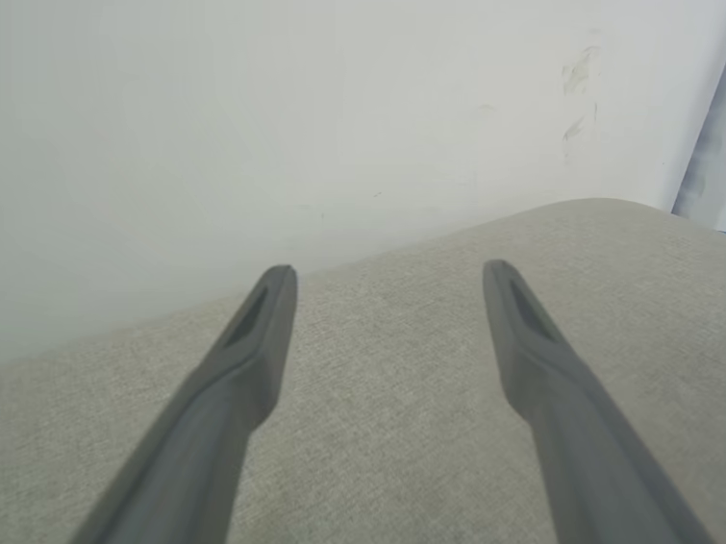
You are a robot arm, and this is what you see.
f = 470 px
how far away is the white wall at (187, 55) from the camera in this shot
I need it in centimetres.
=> 37.6 centimetres
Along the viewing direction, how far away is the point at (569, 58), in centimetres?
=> 60.6 centimetres
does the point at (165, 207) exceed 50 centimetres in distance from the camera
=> no
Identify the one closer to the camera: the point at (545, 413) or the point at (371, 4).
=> the point at (545, 413)
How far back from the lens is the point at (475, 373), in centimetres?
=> 24.2 centimetres
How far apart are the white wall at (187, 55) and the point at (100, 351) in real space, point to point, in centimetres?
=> 23.7 centimetres
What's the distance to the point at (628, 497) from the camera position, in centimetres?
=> 5.6 centimetres
